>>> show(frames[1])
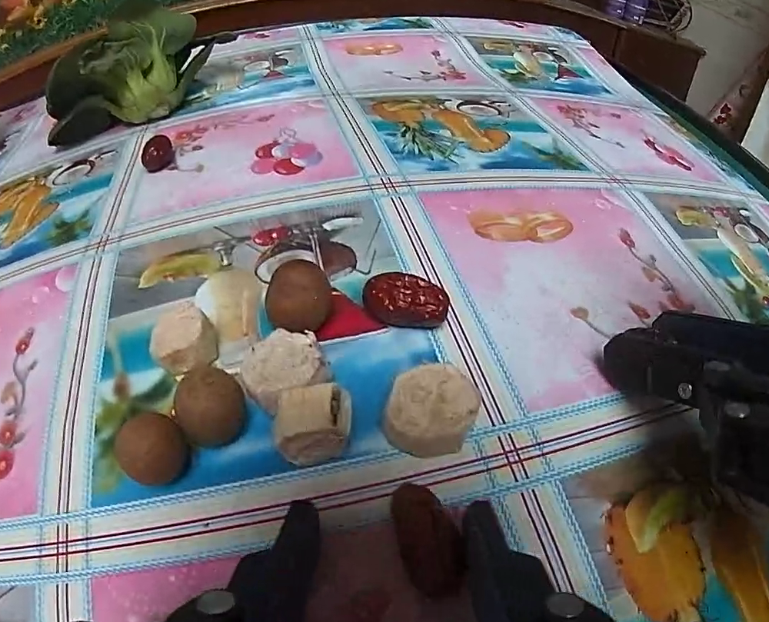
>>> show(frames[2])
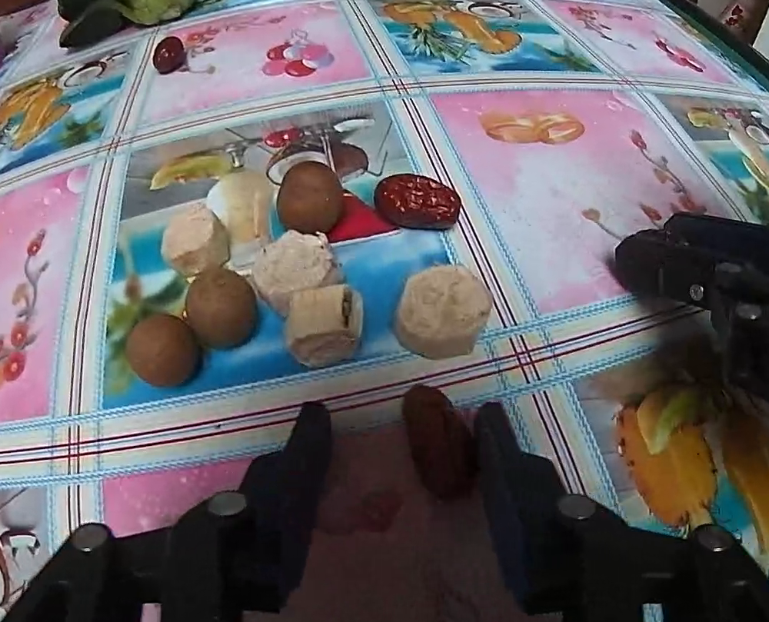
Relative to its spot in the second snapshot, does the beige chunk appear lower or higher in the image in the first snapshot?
lower
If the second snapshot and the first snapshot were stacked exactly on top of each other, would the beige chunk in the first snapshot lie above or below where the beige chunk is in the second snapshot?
below
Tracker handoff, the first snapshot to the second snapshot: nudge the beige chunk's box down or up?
up
